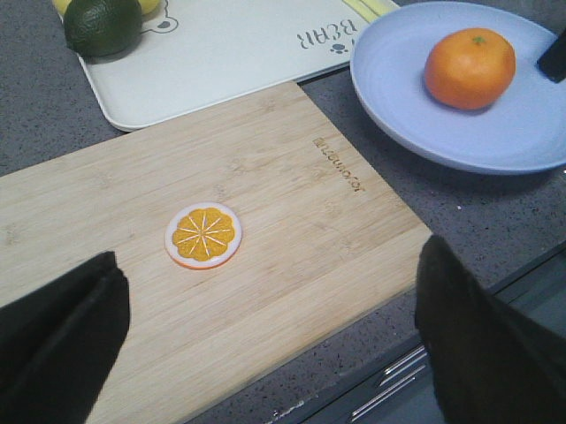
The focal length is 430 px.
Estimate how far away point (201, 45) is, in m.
0.498
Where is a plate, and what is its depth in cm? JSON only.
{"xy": [516, 136], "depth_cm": 40.3}
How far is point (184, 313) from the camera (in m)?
0.291
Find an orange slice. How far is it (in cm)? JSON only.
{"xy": [203, 234], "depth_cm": 32.5}
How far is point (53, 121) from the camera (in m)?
0.416
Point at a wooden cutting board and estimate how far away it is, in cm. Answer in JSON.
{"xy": [332, 242], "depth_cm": 32.9}
